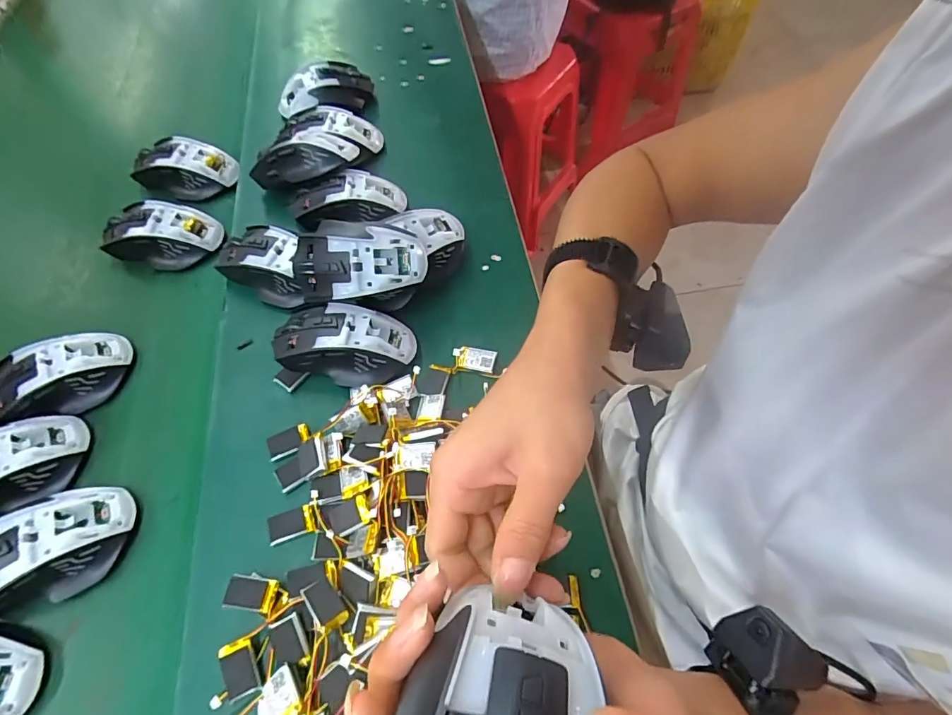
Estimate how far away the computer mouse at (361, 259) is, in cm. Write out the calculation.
Edge pixels: (294, 262), (428, 266)
Physical size ≈ 11.5 cm
Size in pixels = √((428 - 294)² + (266 - 262)²) = 134 px
Focal length ≈ 470 px
Distance from the camera = focal length × physical size / size in pixels = 470 × 11.5 / 134 = 40.3 cm
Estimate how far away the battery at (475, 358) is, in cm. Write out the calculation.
Edge pixels: (453, 353), (495, 360)
Physical size ≈ 3.8 cm
Size in pixels = √((495 - 453)² + (360 - 353)²) = 43 px
Distance from the camera = focal length × physical size / size in pixels = 470 × 3.8 / 43 = 41.5 cm
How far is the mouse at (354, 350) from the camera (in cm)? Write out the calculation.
Edge pixels: (276, 329), (412, 367)
Physical size ≈ 12.0 cm
Size in pixels = √((412 - 276)² + (367 - 329)²) = 141 px
Distance from the camera = focal length × physical size / size in pixels = 470 × 12.0 / 141 = 40.0 cm
